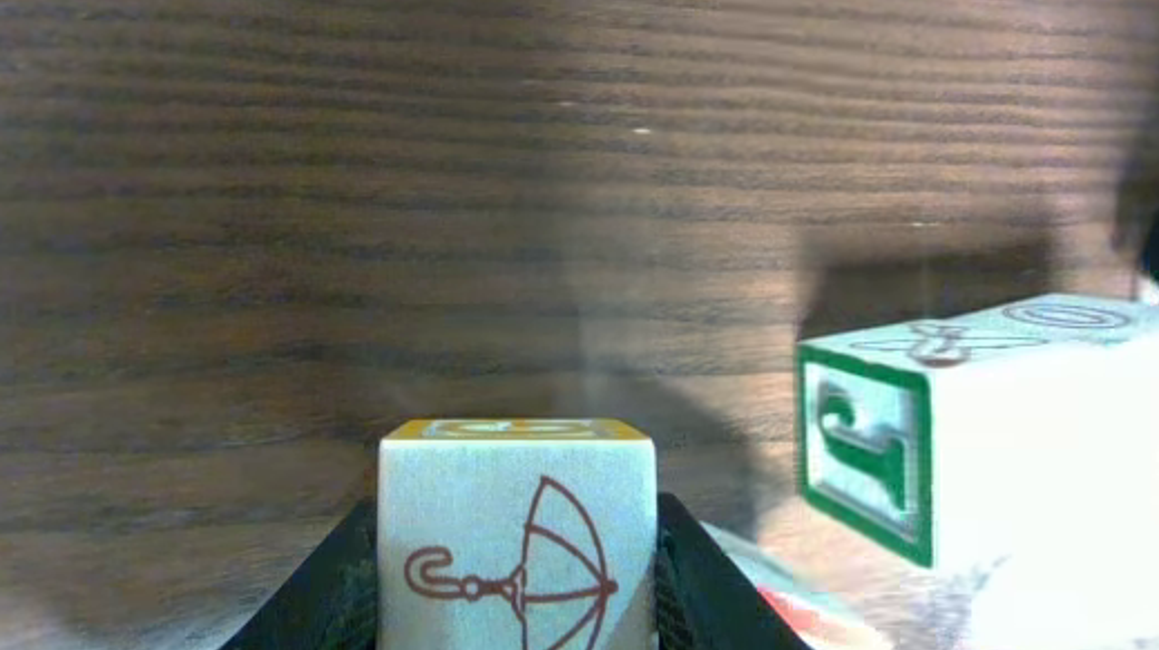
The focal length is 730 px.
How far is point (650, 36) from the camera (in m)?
0.113
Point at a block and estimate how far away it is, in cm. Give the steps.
Location: (514, 499)
Endpoints: (378, 550), (653, 550)
Apparent size = 653 - 378 = 275 px
Physical size ≈ 3.0 cm
Distance from the camera = focal length · physical size / apparent size = 730 · 3.0 / 275 = 8.0 cm
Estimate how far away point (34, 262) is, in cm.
8.9
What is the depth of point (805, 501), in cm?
12.9
